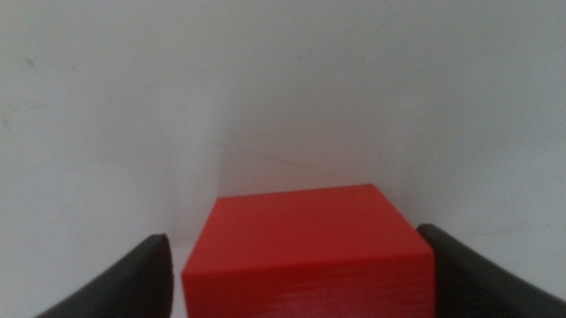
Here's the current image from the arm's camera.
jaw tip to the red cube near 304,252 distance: 3.1 centimeters.
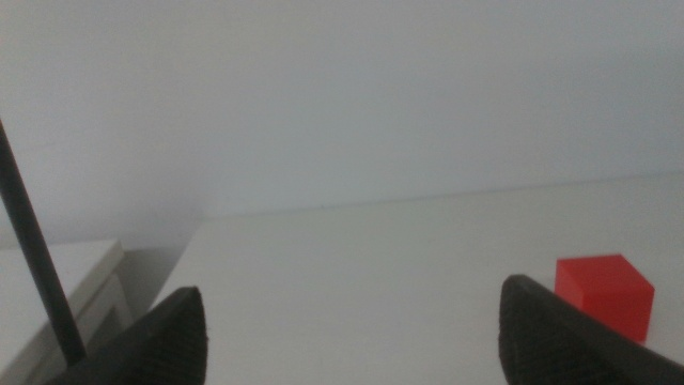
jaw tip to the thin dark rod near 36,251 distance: 42.9 centimeters.
